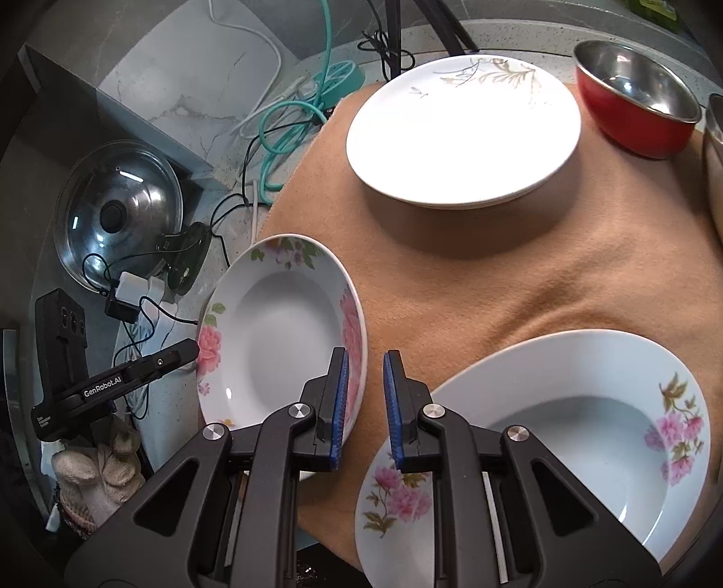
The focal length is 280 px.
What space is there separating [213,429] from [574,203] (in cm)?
20.5

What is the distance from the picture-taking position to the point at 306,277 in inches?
7.46

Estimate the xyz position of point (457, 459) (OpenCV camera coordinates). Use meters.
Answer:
(0.024, 0.043, 0.057)

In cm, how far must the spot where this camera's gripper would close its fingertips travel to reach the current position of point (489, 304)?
7.4

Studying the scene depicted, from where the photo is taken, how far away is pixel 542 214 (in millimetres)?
138

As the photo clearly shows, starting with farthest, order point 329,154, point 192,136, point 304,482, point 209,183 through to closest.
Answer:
point 209,183, point 192,136, point 329,154, point 304,482

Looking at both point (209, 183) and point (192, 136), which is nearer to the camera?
point (192, 136)

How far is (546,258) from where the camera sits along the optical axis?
13.0 cm

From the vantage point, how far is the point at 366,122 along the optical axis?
20.7cm

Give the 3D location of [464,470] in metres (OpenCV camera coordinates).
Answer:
(0.024, 0.044, 0.053)

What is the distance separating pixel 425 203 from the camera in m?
0.15

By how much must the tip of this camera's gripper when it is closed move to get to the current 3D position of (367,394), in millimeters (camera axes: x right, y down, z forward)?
(2, 30, 33)

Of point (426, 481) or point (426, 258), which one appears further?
point (426, 258)

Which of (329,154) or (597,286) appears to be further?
(329,154)

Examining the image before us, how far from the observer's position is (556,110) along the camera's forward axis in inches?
5.07

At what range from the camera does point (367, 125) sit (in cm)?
20.6

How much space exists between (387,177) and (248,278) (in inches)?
5.36

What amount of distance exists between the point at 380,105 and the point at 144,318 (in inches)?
17.92

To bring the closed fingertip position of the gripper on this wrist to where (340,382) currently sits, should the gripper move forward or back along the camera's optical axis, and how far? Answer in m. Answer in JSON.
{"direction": "back", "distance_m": 0.036}

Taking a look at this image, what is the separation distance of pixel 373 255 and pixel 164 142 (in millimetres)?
432

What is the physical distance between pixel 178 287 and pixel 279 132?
31.5 cm

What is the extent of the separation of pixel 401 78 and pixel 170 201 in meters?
0.49

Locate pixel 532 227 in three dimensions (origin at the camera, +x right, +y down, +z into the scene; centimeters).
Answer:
(10.0, -3.4, 13.9)

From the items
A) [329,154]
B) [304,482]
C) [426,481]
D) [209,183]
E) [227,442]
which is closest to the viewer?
[227,442]

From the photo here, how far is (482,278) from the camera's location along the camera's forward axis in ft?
0.48

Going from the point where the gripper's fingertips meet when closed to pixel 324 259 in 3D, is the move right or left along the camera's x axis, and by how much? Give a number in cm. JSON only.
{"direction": "left", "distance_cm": 2.4}

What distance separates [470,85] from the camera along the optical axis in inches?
7.49
